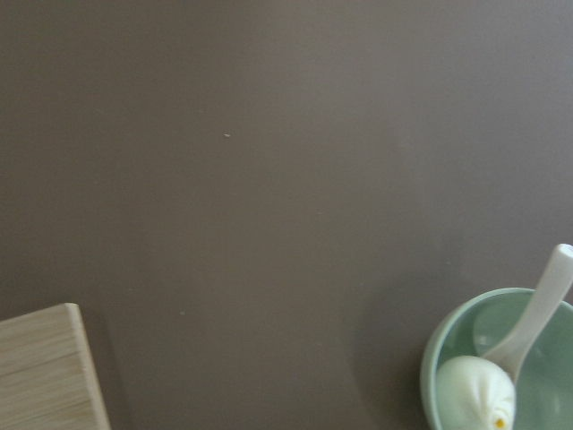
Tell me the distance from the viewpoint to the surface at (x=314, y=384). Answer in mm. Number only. 301
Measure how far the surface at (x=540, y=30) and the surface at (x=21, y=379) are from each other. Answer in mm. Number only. 519
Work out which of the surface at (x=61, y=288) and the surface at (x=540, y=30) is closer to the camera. surface at (x=61, y=288)
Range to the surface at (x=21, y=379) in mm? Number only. 265
